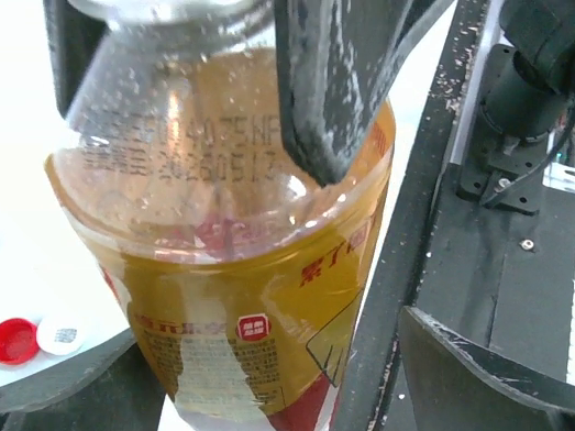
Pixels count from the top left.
Operator: How far past the fingertips, in the pointing direction, is the red cap at <13, 342> (mm)? Just the number.
Robot: 70
Operator: Where is the white cap at <64, 333> left-right relative to the gripper fingers, and how far (mm)?
Robot: 164 left
Operator: how far in front of the tool tip is the white cap at <64, 333>, along the approach
I need it in mm. Just the number.
Robot: 79
